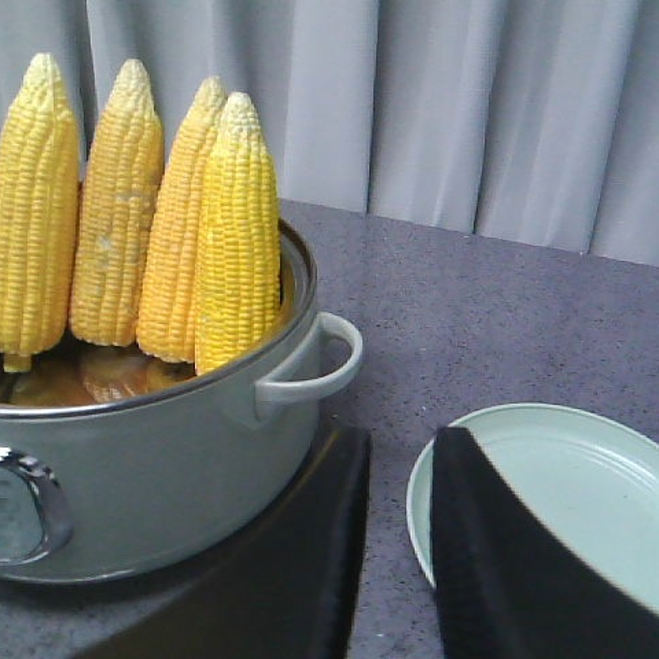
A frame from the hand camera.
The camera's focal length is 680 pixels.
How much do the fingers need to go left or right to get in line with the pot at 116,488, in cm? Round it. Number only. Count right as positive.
-13

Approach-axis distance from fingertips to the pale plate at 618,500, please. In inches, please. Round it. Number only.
11

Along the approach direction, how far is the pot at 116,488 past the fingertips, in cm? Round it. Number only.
16

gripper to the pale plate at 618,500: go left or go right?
right

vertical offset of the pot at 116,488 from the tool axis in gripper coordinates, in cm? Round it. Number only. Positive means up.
-12

